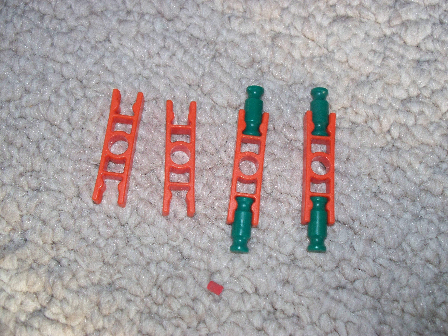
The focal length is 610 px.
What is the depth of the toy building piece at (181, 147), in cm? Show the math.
Edges: (192, 101), (189, 216)
True size ≈ 3.8 cm
Size in the image = √((192 − 189)² + (216 − 101)²) = 115 px
Distance from the camera = focal length × true size ÷ size in the image = 610 × 3.8 ÷ 115 = 20.2 cm
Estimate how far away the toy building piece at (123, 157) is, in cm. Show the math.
Edges: (139, 92), (119, 205)
True size ≈ 3.8 cm
Size in the image = √((139 − 119)² + (205 − 92)²) = 115 px
Distance from the camera = focal length × true size ÷ size in the image = 610 × 3.8 ÷ 115 = 20.2 cm
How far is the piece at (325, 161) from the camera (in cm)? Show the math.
Edges: (310, 110), (306, 223)
True size ≈ 3.8 cm
Size in the image = √((310 − 306)² + (223 − 110)²) = 113 px
Distance from the camera = focal length × true size ÷ size in the image = 610 × 3.8 ÷ 113 = 20.5 cm
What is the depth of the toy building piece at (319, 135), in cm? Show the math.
Edges: (318, 87), (317, 252)
True size ≈ 5.5 cm
Size in the image = √((318 − 317)² + (252 − 87)²) = 165 px
Distance from the camera = focal length × true size ÷ size in the image = 610 × 5.5 ÷ 165 = 20.3 cm
